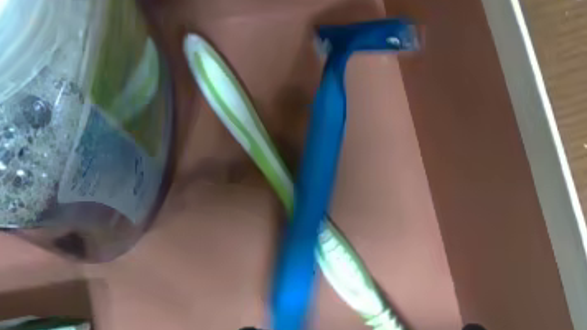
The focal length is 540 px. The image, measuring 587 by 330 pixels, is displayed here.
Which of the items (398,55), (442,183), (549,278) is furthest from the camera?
(398,55)

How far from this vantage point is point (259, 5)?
0.206 meters

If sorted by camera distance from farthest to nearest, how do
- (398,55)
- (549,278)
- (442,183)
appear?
(398,55) → (442,183) → (549,278)

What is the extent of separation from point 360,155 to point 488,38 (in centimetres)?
8.4

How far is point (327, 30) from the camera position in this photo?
210 millimetres

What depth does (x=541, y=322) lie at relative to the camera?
0.428 ft

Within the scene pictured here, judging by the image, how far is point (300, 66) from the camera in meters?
0.210

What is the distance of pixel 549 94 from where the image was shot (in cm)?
21.4

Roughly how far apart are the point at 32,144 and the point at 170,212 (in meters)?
0.101

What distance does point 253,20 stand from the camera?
0.212 metres

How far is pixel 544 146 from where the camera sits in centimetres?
11.6

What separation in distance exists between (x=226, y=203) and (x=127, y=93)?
75 millimetres

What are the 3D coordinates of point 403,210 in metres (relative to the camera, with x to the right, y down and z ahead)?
(0.042, 0.017, 0.201)

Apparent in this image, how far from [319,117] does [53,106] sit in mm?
104

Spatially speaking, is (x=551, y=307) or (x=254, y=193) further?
(x=254, y=193)

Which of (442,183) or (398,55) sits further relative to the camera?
(398,55)

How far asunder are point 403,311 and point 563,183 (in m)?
0.096

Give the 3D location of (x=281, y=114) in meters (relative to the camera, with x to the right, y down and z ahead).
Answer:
(-0.004, -0.019, 0.206)

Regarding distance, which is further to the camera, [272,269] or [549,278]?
[272,269]

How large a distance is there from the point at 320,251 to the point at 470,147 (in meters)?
0.065

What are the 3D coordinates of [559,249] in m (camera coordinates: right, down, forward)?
(0.061, 0.019, 0.117)

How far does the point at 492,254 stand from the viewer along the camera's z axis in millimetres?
153

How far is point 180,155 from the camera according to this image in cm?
20.1
